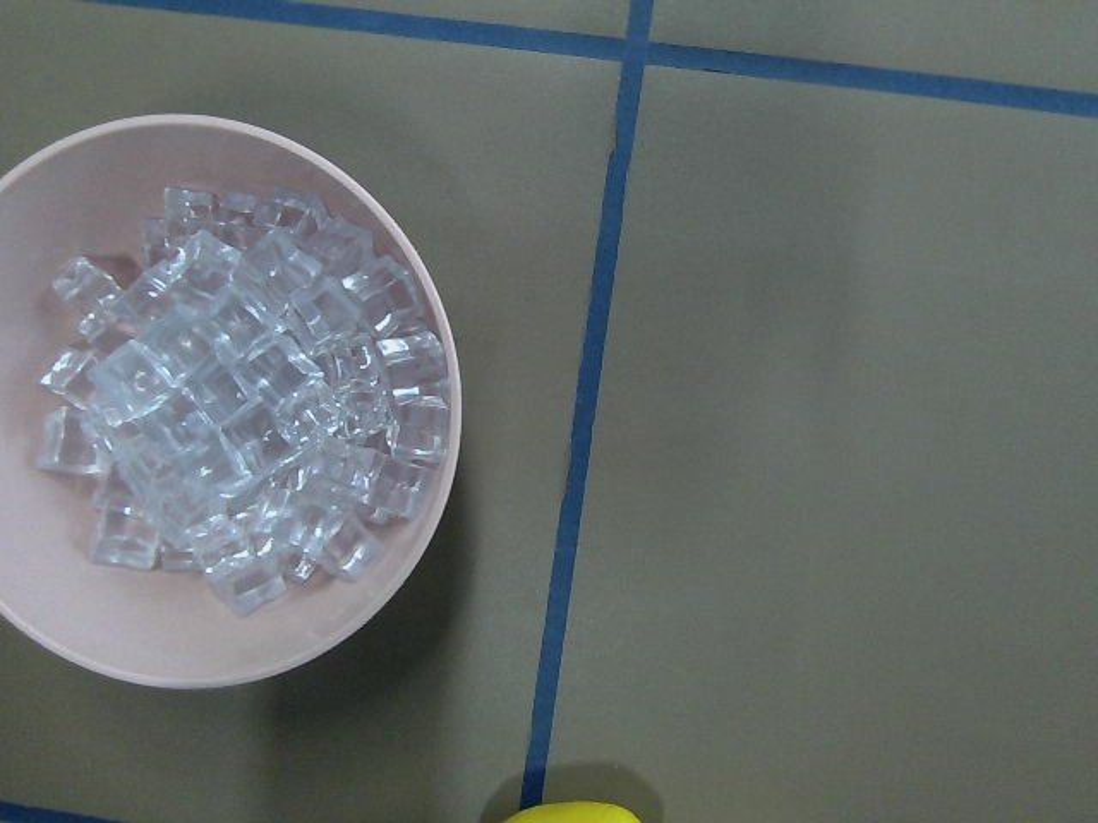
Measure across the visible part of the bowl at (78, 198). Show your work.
Physical size ≈ 19.9 cm
Edge pixels: (230, 120), (230, 683)
Size in pixels = 683 - 120 = 563 px
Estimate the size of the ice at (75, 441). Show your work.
Physical size ≈ 2.7 cm
Edge pixels: (71, 474), (79, 411)
Size in pixels = √((79 - 71)² + (474 - 411)²) = 64 px
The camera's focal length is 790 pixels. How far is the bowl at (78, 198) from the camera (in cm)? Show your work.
Distance = focal length × physical size / size in pixels = 790 × 19.9 / 563 = 27.9 cm
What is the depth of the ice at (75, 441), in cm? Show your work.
Distance = focal length × physical size / size in pixels = 790 × 2.7 / 64 = 33.3 cm
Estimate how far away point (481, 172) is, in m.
0.364
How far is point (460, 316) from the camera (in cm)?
36.9
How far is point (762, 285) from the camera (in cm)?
36.1
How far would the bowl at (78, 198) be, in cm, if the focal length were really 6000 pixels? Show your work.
Distance = focal length × physical size / size in pixels = 6000 × 19.9 / 563 = 212.1 cm
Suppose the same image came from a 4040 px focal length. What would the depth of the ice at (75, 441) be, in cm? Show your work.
Distance = focal length × physical size / size in pixels = 4040 × 2.7 / 64 = 170.4 cm
